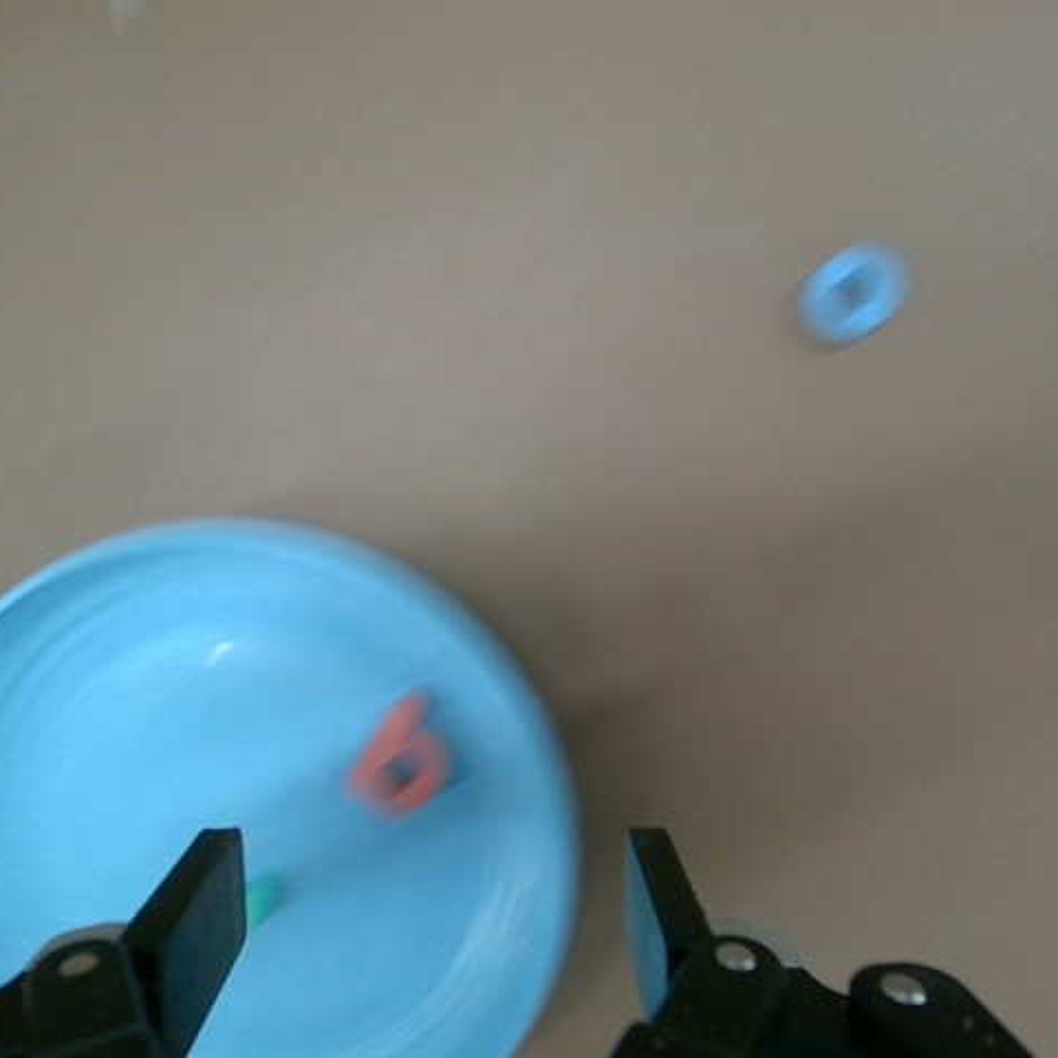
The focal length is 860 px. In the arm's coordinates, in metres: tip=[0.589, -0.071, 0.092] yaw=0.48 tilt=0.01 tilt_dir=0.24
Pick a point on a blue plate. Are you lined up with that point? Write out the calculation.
Blue plate: at (62, 706)
Where the gripper would land: (448, 720)
Error right in the picture ~ -0.117 m
Error up in the picture ~ 0.005 m
Picture right, in the arm's axes = (cos(yaw), sin(yaw)) = (cos(0.48), sin(0.48)) = (0.887, 0.462)
Picture up, in the arm's axes = (-sin(yaw), cos(yaw)) = (-0.462, 0.887)
Move = error right * picture right + error up * picture up = -0.117 * (0.887, 0.462) + 0.005 * (-0.462, 0.887) = (-0.106, -0.050) m
Goal = tip + move = (0.589, -0.071) + (-0.106, -0.050) = (0.483, -0.121) m
Length of the move = sqrt((-0.106)**2 + (-0.050)**2) = 0.117 m
Lined up (within 0.02 m)? 0.117 >= 0.02, so no
